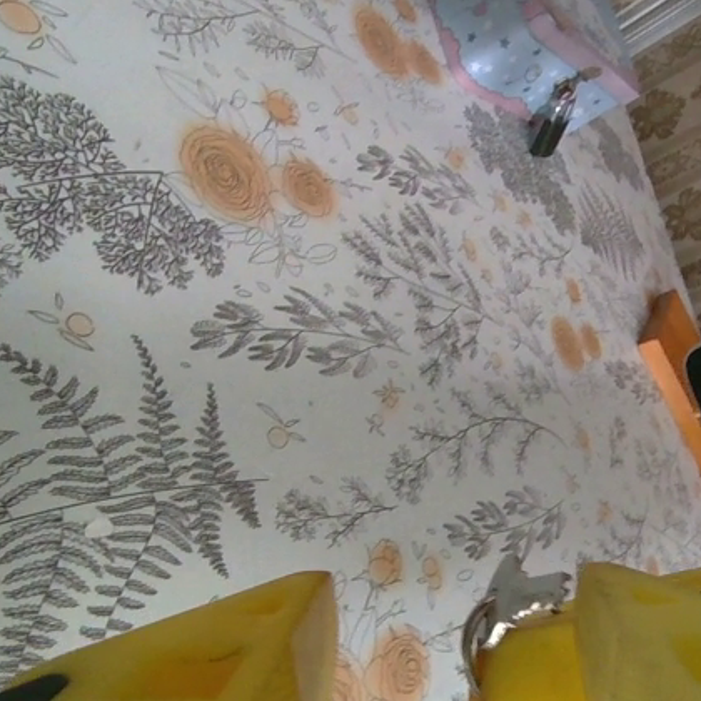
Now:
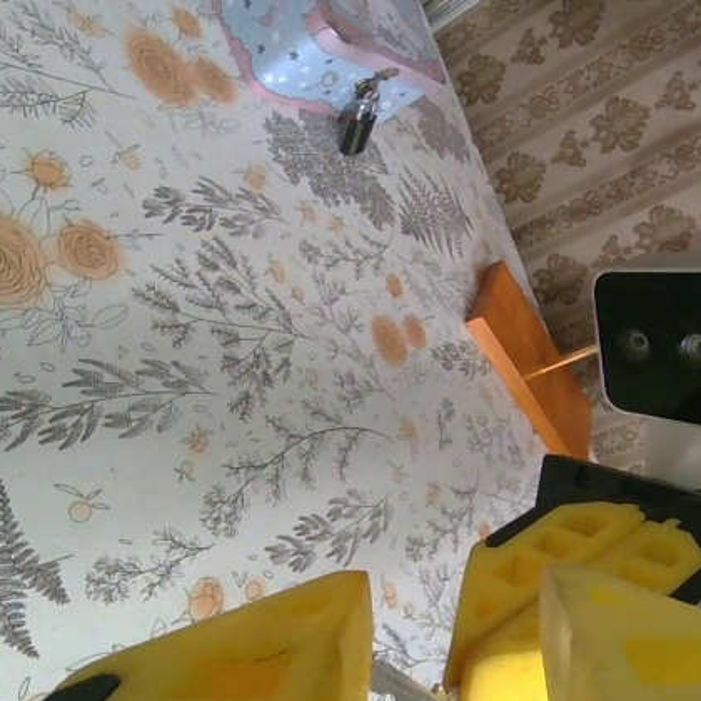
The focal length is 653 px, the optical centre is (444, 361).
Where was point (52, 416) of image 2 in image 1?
[262, 335]
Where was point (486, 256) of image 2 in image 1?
[657, 285]
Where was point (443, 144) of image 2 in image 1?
[619, 169]
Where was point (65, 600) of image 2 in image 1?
[257, 524]
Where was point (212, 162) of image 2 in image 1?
[419, 135]
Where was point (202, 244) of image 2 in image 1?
[405, 207]
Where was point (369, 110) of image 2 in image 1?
[563, 114]
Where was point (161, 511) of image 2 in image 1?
[350, 458]
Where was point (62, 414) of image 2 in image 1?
[271, 336]
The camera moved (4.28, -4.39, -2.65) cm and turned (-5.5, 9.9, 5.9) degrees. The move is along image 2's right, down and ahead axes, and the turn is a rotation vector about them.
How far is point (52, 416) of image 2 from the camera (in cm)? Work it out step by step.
In image 1: (262, 335)
Lens distortion: small
Corrected for the turn = (262, 335) rotated by (5.5, -9.9, -5.9) degrees = (126, 294)
Shift in y = 294 - 416 = -122 px
Pixels from centre = 294 - 361 = -67 px
Depth = (focal length · move down - pixels from centre · move ahead) / shift = (653 · (-4.39) - (-67) · (-2.65)) / (-122) = (-2866.67 - 177.55) / (-122) = -3044.22 / (-122) = 25.0 cm
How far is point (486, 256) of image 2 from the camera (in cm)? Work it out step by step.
In image 1: (657, 285)
Lens distortion: small
Corrected for the turn = (657, 285) rotated by (5.5, -9.9, -5.9) degrees = (529, 209)
Shift in y = 209 - 256 = -47 px
Pixels from centre = 209 - 361 = -152 px
Depth = (focal length · move down - pixels from centre · move ahead) / shift = (653 · (-4.39) - (-152) · (-2.65)) / (-47) = (-2866.67 - 402.8) / (-47) = -3269.47 / (-47) = 69.6 cm
